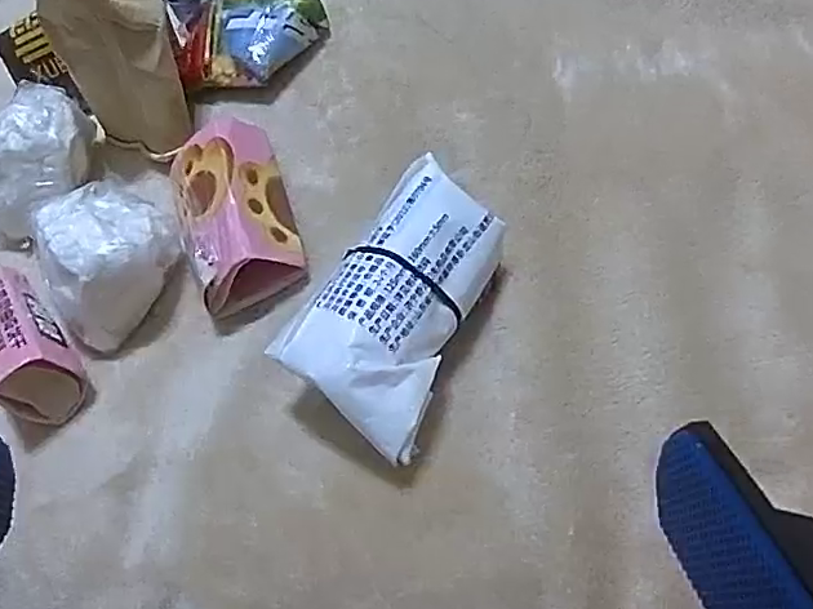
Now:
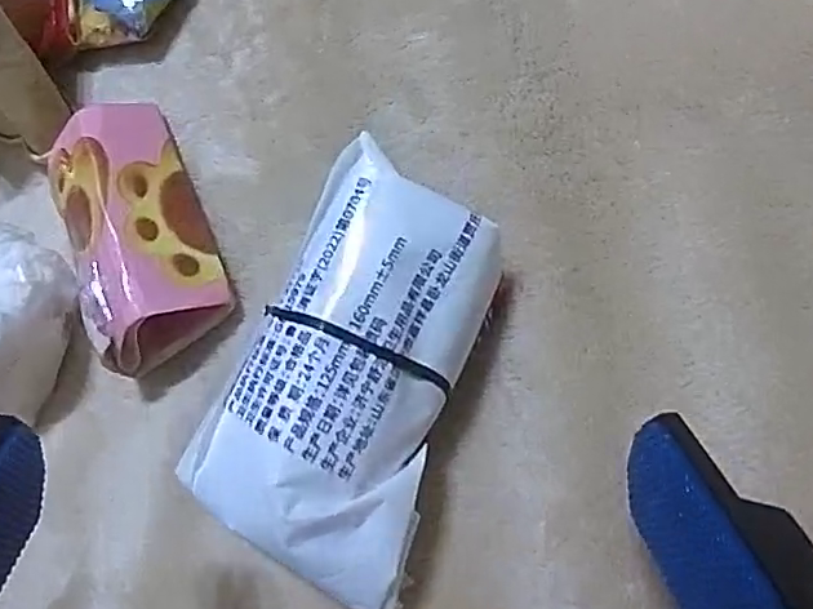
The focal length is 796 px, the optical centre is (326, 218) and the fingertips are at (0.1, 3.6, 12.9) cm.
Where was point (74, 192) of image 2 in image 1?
[201, 174]
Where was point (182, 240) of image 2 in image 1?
[277, 220]
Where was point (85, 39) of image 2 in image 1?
[213, 78]
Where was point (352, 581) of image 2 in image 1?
[386, 423]
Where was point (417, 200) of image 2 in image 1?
[458, 196]
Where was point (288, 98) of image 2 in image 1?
[365, 141]
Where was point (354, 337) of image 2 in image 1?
[410, 266]
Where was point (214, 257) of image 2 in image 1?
[296, 237]
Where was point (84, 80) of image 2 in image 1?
[203, 109]
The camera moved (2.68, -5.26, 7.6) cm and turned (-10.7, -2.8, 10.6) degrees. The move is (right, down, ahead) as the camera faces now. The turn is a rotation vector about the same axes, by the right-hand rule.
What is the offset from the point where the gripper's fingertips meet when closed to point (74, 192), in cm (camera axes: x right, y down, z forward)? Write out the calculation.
Same point in image 1: (201, 174)
Lens distortion: small
Without the rotation = (201, 174) rotated by (10.7, 2.8, -10.6) degrees = (218, 44)
Disparity in y = 44 − 192 = -148 px
Pixels from centre = 44 − 218 = -174 px
Depth = (focal length × move down − pixels from centre × move ahead) / disparity = (796 × (-5.26) − (-174) × 7.6) / (-148) = (-4186.96 − (-1322.4)) / (-148) = -2864.56 / (-148) = 19.4 cm
Right of the camera ≈ -6.4 cm
Down from the camera ≈ -0.6 cm
Offset = (right, down, depth) − fingertips = (-6.4, -0.6, 19.4) − (0.1, 3.6, 12.9) = (-6.5, -4.2, 6.5) cm
Between the fingers? no
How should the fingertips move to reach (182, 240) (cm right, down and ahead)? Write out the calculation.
Same point in image 1: (277, 220)
Lens distortion: small
Without the rotation = (277, 220) rotated by (10.7, 2.8, -10.6) degrees = (303, 76)
Disparity in y = 76 − 240 = -164 px
Pixels from centre = 76 − 218 = -142 px
Depth = (focal length × move down − pixels from centre × move ahead) / disparity = (796 × (-5.26) − (-142) × 7.6) / (-164) = (-4186.96 − (-1079.2)) / (-164) = -3107.76 / (-164) = 18.9 cm
Right of the camera = (x − centre x) × depth / focal length = (182 − 326) × 18.9 / 796 = -3.4 cm
Down from the camera = (y − centre y) × depth / focal length = (240 − 218) × 18.9 / 796 = 0.5 cm
Offset = (right, down, depth) − fingertips = (-3.4, 0.5, 18.9) − (0.1, 3.6, 12.9) = (-3.5, -3.1, 6.0) cm
Between the fingers? no
